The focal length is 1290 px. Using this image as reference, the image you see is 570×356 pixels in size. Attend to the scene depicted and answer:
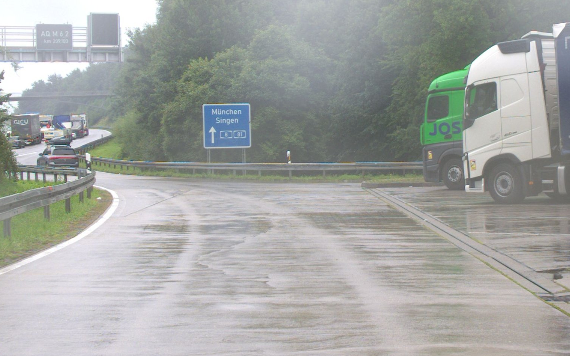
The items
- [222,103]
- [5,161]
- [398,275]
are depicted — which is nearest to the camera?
[398,275]

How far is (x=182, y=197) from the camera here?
37637 millimetres

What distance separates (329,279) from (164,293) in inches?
89.1

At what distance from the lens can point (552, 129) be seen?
2928cm

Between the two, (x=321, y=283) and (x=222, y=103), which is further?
(x=222, y=103)

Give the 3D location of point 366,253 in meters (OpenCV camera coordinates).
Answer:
(1.17, 1.08, 18.50)

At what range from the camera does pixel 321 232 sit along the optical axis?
22.3 meters

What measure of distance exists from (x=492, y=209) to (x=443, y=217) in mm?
3922

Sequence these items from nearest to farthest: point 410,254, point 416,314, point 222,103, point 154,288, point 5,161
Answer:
point 416,314 < point 154,288 < point 410,254 < point 5,161 < point 222,103

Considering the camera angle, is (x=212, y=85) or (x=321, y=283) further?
(x=212, y=85)

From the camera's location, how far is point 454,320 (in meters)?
11.2

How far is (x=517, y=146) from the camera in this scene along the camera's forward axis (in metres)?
30.0

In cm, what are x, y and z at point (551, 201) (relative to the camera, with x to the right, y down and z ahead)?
(635, 57, 3069)

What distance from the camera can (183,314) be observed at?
11.5 m

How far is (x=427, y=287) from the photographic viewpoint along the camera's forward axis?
13.8 meters

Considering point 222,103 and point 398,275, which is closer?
point 398,275

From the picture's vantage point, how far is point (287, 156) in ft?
231

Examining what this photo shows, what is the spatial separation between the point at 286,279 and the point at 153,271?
6.07 feet

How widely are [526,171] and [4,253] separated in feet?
52.1

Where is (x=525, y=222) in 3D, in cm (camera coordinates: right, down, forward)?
(560, 103, 3000)

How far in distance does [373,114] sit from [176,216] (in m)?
53.3

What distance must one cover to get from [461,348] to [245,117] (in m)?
57.3

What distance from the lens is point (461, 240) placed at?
20652 millimetres
